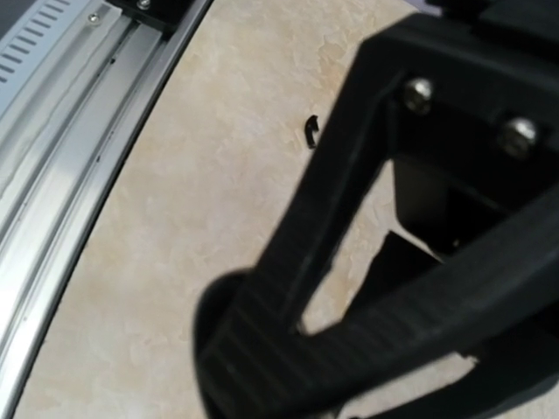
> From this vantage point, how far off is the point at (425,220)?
127 mm.
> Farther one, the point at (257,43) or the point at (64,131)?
The point at (257,43).
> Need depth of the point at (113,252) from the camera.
277 mm.
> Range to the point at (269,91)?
390 mm.
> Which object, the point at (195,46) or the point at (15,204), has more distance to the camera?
The point at (195,46).
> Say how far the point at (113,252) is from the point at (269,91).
200 mm.
